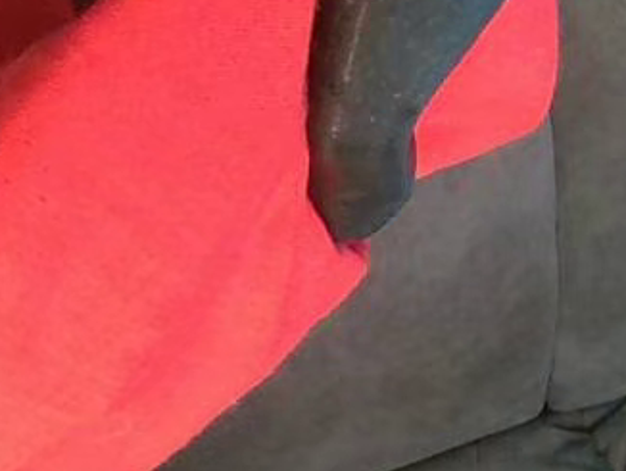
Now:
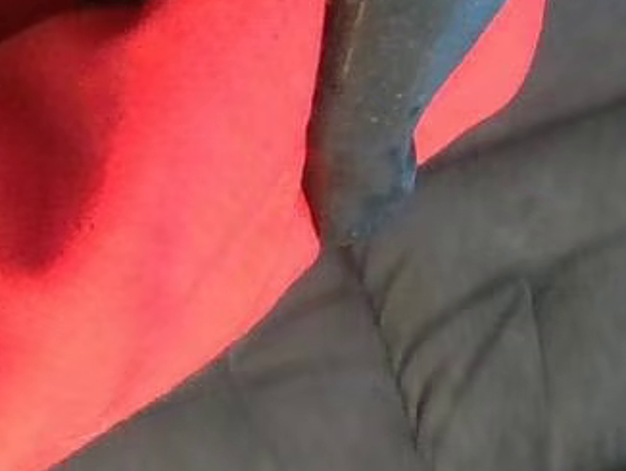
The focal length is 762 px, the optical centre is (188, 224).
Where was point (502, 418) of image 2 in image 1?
out of view
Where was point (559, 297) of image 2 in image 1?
out of view
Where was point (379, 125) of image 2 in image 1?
on the gripper
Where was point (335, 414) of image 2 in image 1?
out of view
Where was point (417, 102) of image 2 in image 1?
on the gripper
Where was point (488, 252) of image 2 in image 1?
out of view
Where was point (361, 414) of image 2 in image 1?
out of view
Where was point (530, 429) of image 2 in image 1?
out of view
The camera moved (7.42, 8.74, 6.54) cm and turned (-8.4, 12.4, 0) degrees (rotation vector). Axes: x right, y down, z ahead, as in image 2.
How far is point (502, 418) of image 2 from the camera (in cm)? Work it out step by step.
In image 1: out of view, so can't triangulate
Depth by eye ≈ 66.6 cm
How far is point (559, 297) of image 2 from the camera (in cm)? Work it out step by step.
In image 1: out of view, so can't triangulate
Depth by eye ≈ 67.5 cm
